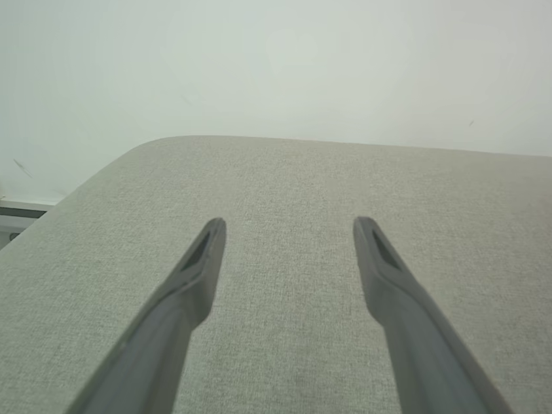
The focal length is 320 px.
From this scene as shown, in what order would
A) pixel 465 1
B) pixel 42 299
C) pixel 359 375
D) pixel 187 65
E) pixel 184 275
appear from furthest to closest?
pixel 187 65, pixel 465 1, pixel 42 299, pixel 359 375, pixel 184 275

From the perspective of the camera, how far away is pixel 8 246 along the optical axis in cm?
31.1

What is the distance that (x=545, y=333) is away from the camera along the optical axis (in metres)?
0.210

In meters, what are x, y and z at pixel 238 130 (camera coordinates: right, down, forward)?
(-0.083, -0.170, 0.711)

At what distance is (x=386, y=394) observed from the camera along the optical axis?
187mm

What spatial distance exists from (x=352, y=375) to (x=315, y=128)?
56.2 cm

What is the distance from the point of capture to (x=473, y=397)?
5.3 centimetres

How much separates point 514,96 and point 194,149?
610 mm

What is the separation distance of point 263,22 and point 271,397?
0.619 m

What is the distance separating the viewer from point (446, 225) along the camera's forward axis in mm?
301

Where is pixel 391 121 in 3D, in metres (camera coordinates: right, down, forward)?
(0.240, -0.177, 0.655)

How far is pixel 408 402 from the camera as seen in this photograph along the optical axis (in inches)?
2.50

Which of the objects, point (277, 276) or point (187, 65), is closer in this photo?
point (277, 276)

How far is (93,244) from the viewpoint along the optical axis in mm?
304

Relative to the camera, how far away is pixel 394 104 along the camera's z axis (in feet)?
2.097

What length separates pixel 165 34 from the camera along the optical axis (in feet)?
2.080

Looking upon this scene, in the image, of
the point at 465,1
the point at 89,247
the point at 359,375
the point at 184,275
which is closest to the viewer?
the point at 184,275

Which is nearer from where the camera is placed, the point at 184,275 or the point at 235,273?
the point at 184,275

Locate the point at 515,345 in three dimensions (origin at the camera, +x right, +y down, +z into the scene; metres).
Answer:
(0.164, 0.095, 0.205)

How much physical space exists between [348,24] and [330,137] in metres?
0.213

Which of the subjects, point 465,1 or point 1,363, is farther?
point 465,1

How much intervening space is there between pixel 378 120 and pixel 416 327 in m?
0.651

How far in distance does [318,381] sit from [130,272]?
0.575 feet
